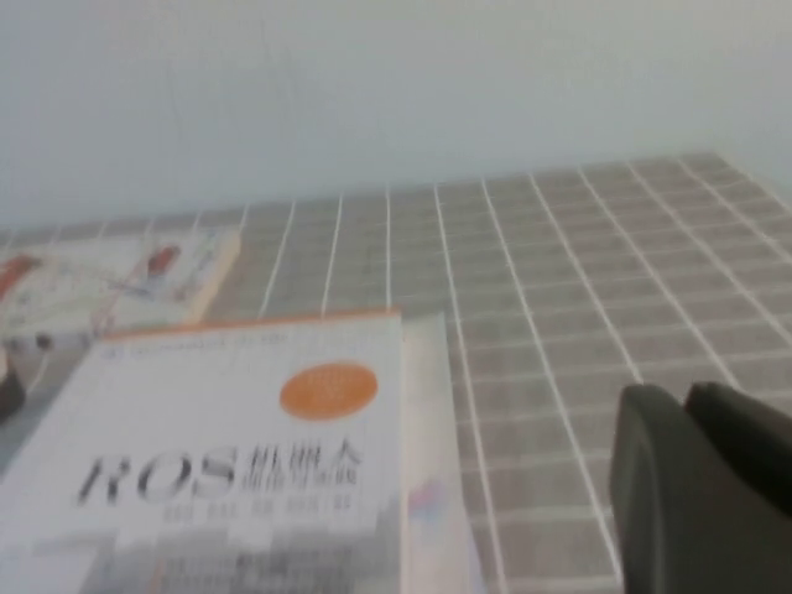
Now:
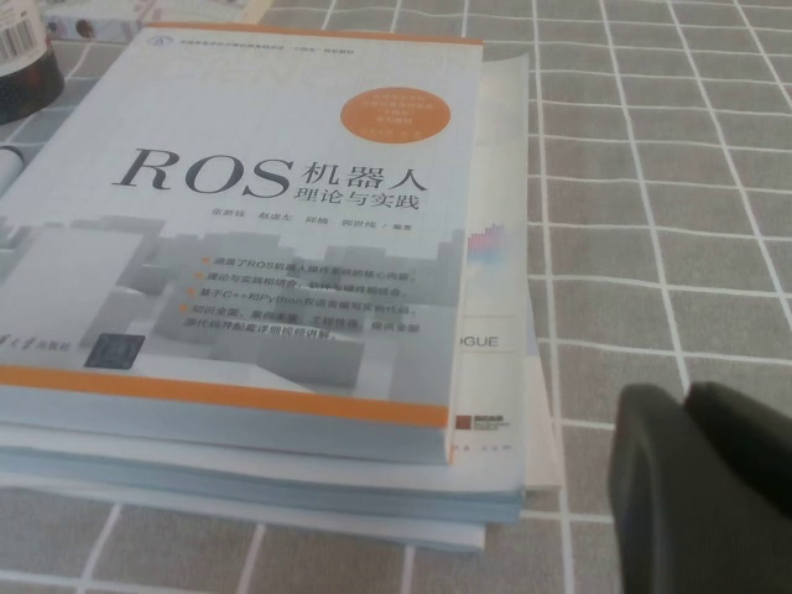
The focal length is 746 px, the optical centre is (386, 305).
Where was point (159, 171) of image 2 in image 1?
[112, 477]
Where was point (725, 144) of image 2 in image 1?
[631, 361]
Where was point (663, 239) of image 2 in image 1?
[590, 464]
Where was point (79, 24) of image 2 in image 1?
[39, 338]
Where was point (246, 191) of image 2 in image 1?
[195, 485]
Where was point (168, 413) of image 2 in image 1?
out of view
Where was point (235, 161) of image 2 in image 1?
[184, 455]
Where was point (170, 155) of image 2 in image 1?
[122, 458]
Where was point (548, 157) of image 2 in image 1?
[477, 400]
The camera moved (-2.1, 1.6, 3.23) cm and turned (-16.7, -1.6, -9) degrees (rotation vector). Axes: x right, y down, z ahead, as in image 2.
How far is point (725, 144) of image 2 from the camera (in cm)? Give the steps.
Same point in image 1: (631, 361)
Lens distortion: small
With the camera's turn undone = (631, 361) rotated by (16.7, 1.6, 9) degrees = (663, 182)
Disparity in x = 663 - 725 = -62 px
Pixels from centre = 663 - 386 = 277 px
Depth = (focal length * move right - pixels from centre * move ahead) / disparity = (746 * (-2.1) - 277 * 3.23) / (-62) = (-1566.6 - 894.71) / (-62) = -2461.31 / (-62) = 39.7 cm
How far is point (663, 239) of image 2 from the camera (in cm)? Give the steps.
Same point in image 1: (590, 464)
Lens distortion: small
With the camera's turn undone = (590, 464) rotated by (16.7, 1.6, 9) degrees = (597, 276)
Disparity in x = 597 - 663 = -66 px
Pixels from centre = 597 - 386 = 211 px
Depth = (focal length * move right - pixels from centre * move ahead) / disparity = (746 * (-2.1) - 211 * 3.23) / (-66) = (-1566.6 - 681.53) / (-66) = -2248.13 / (-66) = 34.1 cm
